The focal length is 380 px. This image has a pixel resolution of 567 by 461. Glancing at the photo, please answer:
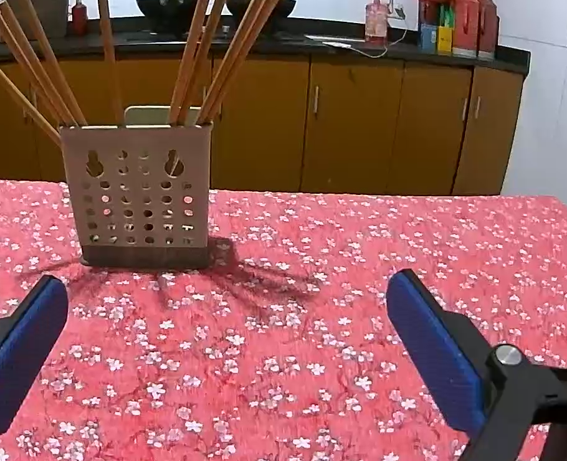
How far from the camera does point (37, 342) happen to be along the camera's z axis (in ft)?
0.282

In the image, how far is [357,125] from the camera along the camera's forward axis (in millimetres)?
1535

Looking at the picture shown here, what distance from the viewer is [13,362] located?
0.072 metres

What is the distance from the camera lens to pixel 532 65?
149.7 centimetres

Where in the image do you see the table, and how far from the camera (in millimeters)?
[477, 289], 364 millimeters

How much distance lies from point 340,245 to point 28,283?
32.3 cm

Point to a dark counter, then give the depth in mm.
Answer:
[353,45], 1509 mm

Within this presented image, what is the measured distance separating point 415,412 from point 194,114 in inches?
11.94

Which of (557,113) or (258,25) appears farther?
(557,113)

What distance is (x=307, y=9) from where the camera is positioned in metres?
1.744

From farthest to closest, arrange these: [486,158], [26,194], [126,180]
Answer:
[486,158] → [26,194] → [126,180]

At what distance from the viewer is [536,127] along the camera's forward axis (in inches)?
61.32

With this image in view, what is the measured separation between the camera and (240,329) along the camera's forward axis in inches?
11.80

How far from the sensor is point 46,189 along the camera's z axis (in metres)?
0.456

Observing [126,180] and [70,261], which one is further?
[70,261]

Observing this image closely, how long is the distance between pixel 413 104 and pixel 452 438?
1538 mm

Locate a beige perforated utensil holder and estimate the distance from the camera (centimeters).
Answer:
[139, 197], 31.5 centimeters

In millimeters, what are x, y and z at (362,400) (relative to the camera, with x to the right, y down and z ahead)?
(58, 121, 248)

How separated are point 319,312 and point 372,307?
49mm

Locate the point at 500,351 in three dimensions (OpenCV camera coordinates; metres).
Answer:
(0.051, 0.030, 0.076)
